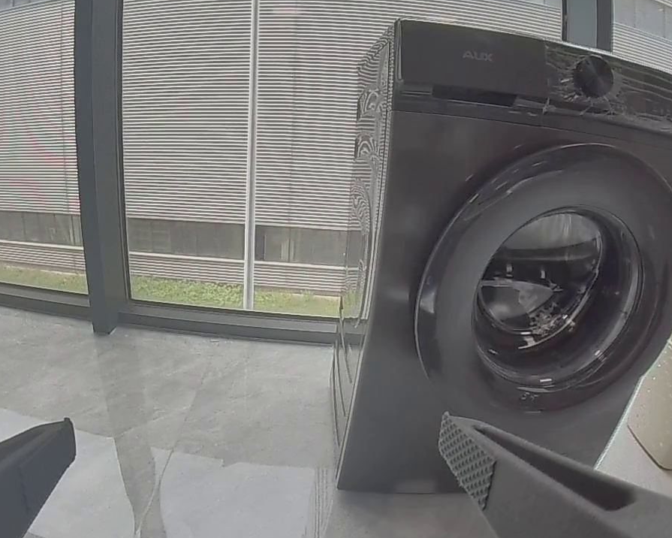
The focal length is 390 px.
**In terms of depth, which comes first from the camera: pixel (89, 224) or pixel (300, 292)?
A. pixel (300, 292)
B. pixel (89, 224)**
B. pixel (89, 224)

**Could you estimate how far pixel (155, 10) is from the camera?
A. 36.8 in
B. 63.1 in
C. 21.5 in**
A. 36.8 in

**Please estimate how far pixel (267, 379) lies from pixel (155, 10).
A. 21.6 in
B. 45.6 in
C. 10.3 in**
B. 45.6 in

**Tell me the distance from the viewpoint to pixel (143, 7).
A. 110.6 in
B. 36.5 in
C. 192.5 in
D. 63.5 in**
B. 36.5 in

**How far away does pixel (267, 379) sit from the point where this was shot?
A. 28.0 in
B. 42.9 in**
B. 42.9 in

